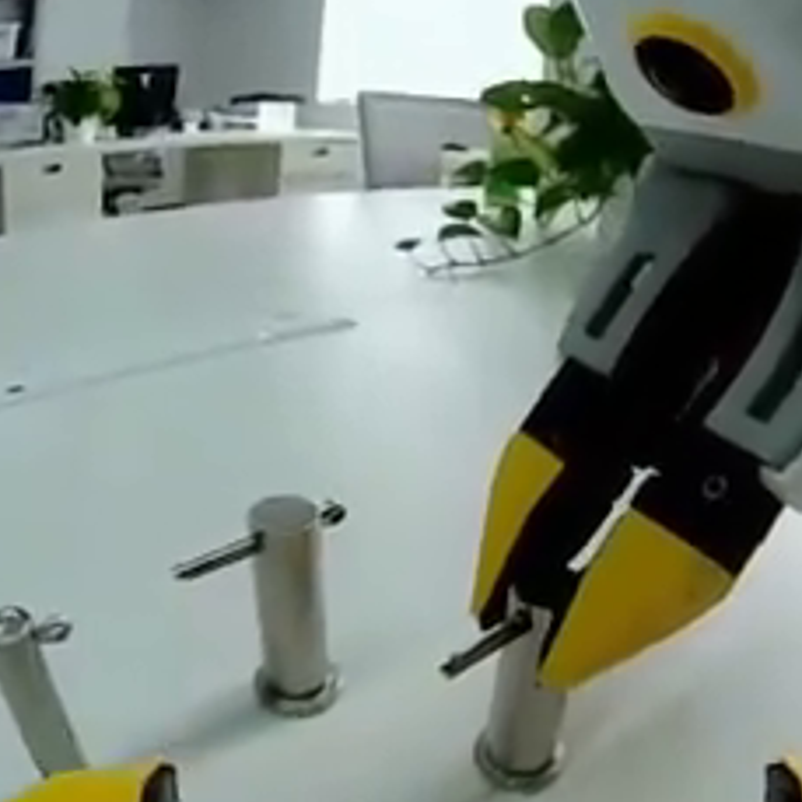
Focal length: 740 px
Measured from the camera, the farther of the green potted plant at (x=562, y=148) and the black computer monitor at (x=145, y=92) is the black computer monitor.
